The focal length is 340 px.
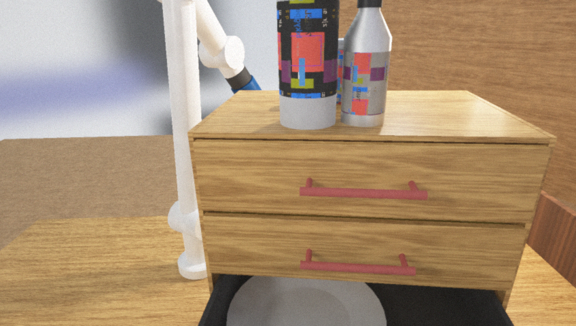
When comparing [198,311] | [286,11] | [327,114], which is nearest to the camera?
[286,11]

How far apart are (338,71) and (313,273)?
0.308 metres

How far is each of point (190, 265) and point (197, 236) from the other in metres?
0.122

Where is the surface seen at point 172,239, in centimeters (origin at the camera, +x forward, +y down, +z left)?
(115.6, 25.8, 39.1)

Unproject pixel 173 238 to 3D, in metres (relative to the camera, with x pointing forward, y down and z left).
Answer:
(1.160, 0.257, 0.388)

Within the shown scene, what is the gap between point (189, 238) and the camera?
0.948 metres

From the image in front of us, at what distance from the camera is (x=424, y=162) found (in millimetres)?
406

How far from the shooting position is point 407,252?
456 mm

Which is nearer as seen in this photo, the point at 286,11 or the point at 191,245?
the point at 286,11

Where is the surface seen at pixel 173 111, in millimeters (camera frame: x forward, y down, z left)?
(842, -126, 281)

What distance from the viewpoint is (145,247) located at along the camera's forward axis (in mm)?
1117

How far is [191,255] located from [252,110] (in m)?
0.594

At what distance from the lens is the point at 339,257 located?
1.546ft

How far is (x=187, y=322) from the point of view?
2.736ft

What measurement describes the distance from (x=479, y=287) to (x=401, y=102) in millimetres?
299

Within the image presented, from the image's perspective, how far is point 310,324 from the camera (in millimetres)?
542

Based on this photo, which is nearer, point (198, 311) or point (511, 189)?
point (511, 189)

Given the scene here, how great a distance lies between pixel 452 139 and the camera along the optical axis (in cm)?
40.4

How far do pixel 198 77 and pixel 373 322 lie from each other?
2.155 feet

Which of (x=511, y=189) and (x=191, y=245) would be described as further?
(x=191, y=245)

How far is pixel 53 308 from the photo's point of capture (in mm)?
884

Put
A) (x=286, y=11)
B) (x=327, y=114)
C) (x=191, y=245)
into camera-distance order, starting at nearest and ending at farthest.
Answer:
1. (x=286, y=11)
2. (x=327, y=114)
3. (x=191, y=245)

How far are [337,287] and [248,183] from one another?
11.49 inches
